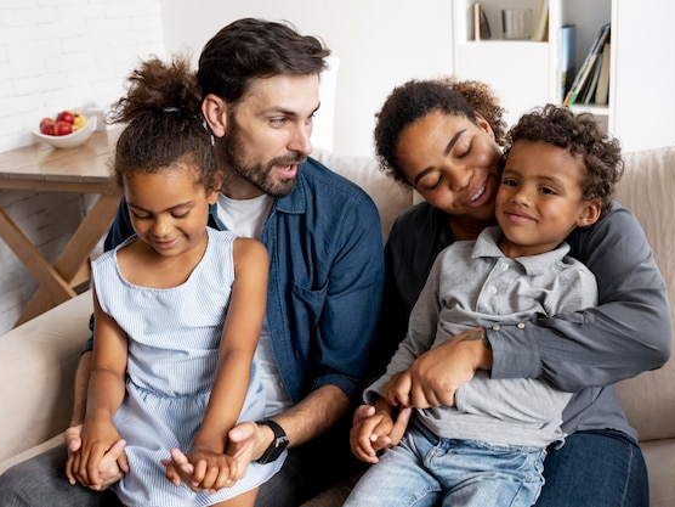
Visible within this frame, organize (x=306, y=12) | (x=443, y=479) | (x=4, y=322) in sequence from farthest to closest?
(x=306, y=12), (x=4, y=322), (x=443, y=479)

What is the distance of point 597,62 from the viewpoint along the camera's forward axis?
3811 mm

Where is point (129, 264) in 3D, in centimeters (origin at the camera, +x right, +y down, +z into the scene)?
(-42, 2, 164)

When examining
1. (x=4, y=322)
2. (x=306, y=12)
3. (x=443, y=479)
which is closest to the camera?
(x=443, y=479)

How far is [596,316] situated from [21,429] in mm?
1228

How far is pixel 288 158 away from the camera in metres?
1.69

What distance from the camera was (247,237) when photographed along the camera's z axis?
1762 mm

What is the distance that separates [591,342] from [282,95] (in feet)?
2.52

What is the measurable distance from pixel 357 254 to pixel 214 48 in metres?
0.53

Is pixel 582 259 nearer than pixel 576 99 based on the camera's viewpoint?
Yes

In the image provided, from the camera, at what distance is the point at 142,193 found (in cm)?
148

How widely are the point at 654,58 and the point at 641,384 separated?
7.73ft

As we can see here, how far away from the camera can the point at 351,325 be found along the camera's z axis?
170cm

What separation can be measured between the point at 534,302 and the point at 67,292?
2.33 meters

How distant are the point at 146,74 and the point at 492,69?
2.59 metres

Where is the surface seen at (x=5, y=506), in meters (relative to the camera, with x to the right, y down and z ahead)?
(-0.63, 0.48, 1.56)

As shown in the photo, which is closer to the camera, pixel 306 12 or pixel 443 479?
pixel 443 479

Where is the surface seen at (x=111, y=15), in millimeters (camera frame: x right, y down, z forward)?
(-1092, -1147, 3958)

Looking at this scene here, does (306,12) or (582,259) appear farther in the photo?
(306,12)

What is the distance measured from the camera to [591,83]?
3867 millimetres

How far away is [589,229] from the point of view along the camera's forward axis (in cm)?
150

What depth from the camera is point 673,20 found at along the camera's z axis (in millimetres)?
3532

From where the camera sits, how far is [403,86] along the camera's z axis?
173 cm
